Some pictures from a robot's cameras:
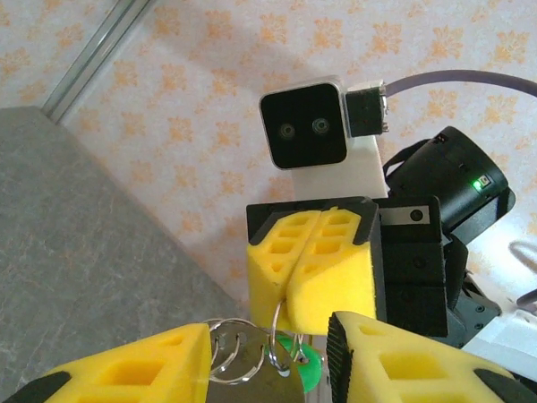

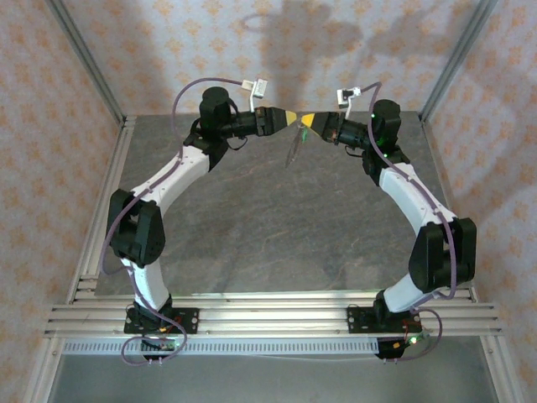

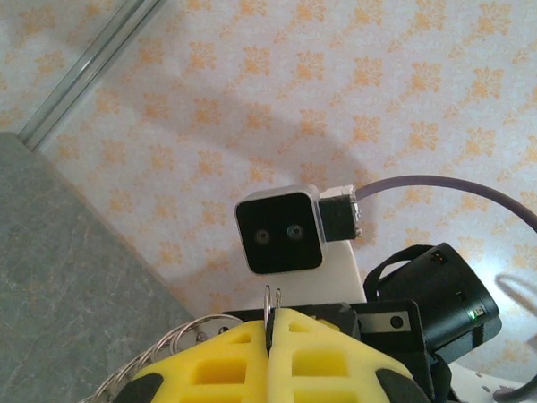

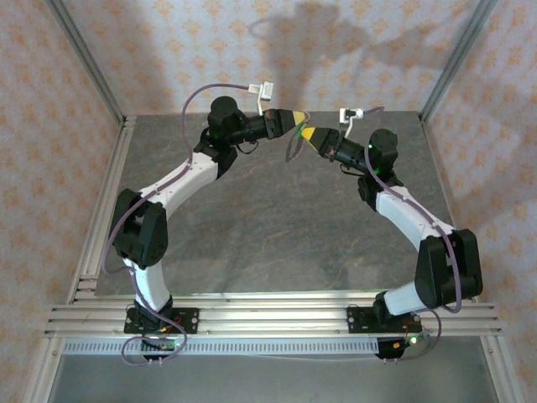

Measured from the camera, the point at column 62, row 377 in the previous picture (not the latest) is 0.41 meters away.
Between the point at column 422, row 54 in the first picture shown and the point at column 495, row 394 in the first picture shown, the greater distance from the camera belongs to the point at column 422, row 54 in the first picture shown.
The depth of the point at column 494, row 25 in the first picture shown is 0.54 meters.
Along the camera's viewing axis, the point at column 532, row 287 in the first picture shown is 0.67 meters out.
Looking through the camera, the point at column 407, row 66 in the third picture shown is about 0.57 meters away.
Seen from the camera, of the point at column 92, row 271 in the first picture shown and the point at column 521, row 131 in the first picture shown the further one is the point at column 521, row 131 in the first picture shown.
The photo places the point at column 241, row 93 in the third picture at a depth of 0.61 meters.
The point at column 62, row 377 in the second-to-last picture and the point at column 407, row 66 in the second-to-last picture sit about 0.65 meters from each other.
